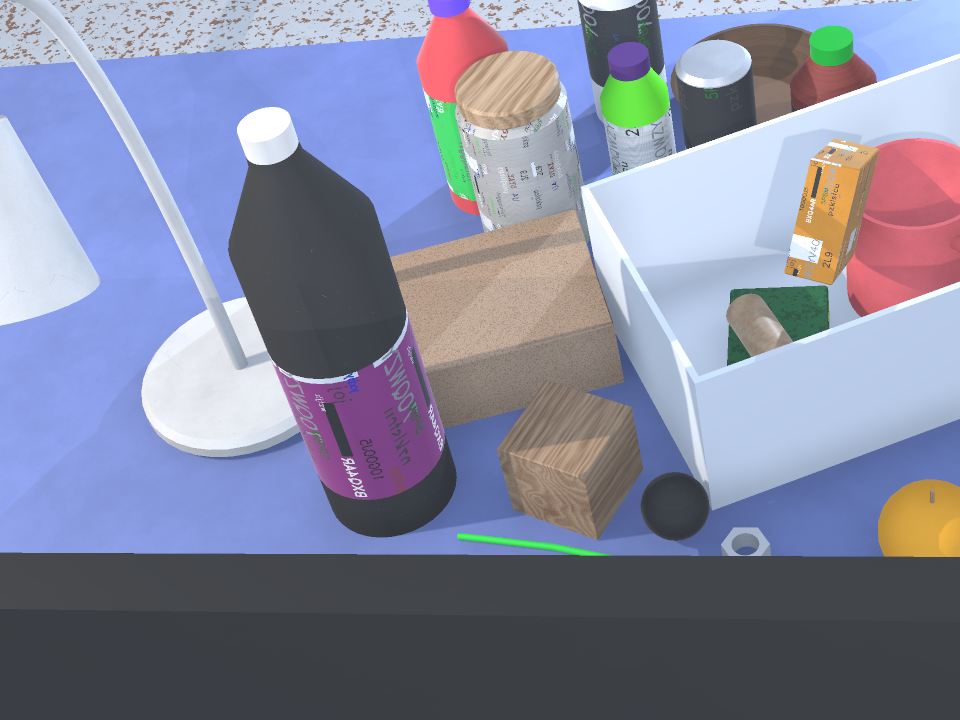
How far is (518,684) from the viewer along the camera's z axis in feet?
1.502

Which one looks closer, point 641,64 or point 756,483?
point 756,483

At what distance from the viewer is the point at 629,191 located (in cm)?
109.8

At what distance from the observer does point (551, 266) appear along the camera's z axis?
3.711 ft

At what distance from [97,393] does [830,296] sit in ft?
1.778

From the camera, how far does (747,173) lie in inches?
44.04

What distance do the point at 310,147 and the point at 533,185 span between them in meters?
0.295

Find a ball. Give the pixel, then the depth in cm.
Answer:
(675,506), 99.2 cm

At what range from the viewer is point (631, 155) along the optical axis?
48.04 inches

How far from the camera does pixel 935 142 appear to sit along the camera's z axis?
1.083m

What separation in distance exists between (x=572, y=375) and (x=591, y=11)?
30.6 centimetres

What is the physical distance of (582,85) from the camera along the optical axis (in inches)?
53.67

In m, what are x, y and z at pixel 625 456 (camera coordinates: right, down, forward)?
(0.093, 0.061, 1.034)

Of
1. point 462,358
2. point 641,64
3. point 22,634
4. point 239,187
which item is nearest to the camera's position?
point 22,634

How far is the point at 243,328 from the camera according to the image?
1208 millimetres

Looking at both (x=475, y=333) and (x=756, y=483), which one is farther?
(x=475, y=333)

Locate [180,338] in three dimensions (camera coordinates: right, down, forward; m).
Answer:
(-0.224, -0.016, 1.213)

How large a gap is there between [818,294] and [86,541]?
528 millimetres
